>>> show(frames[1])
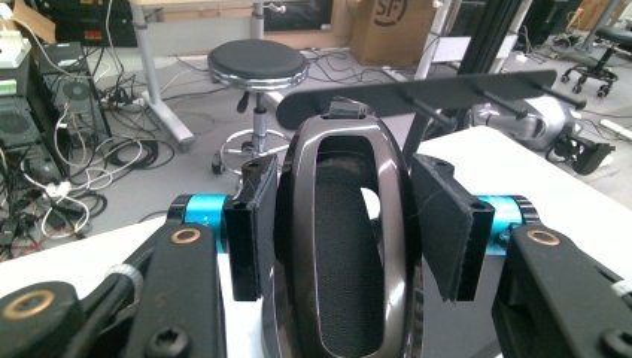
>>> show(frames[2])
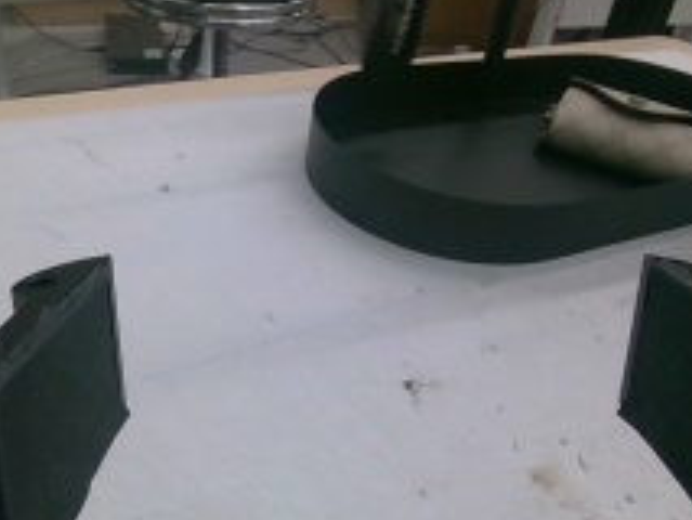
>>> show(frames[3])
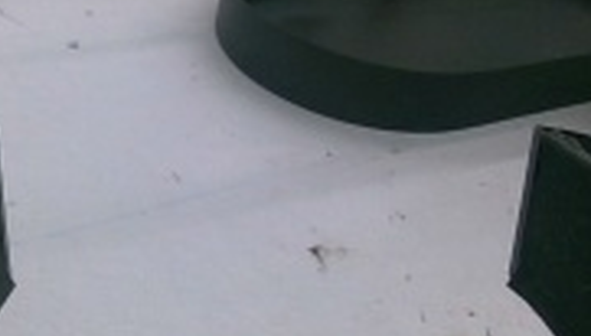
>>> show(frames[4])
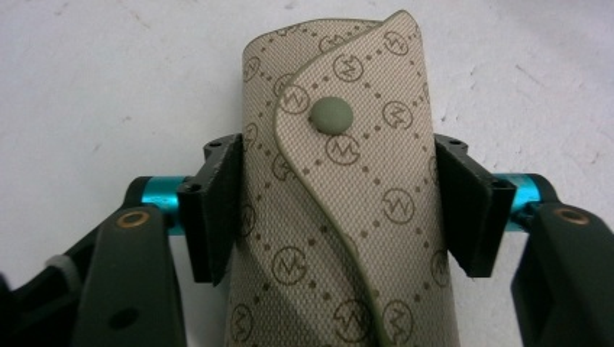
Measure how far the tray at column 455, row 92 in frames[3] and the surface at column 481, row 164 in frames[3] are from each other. 0.03 m.
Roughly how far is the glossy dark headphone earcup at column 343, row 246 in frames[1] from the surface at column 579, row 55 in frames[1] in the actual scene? 4.43 m.
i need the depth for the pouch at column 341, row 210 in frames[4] 0.07 m.
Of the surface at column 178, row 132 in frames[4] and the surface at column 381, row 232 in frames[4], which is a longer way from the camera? The surface at column 178, row 132 in frames[4].
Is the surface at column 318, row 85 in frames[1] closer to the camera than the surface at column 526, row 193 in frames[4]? No.
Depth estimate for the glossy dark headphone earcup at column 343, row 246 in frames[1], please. 0.09 m.
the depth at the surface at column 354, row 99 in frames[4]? 0.08 m.
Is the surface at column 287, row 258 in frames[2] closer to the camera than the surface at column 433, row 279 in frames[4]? No.
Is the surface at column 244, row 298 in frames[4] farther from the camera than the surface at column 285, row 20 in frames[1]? No.
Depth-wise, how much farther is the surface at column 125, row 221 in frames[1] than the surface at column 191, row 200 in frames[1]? 1.05 m.
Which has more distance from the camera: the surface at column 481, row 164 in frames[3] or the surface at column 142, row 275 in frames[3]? The surface at column 481, row 164 in frames[3].
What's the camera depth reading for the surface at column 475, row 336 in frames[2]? 0.27 m.
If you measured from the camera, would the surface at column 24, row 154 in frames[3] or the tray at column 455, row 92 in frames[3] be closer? The surface at column 24, row 154 in frames[3].
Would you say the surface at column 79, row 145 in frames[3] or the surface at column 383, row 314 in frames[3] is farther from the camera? The surface at column 79, row 145 in frames[3].
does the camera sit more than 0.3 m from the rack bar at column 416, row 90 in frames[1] No.
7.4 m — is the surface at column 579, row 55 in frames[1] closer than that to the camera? Yes.
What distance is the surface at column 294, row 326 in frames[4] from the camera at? 0.07 m.
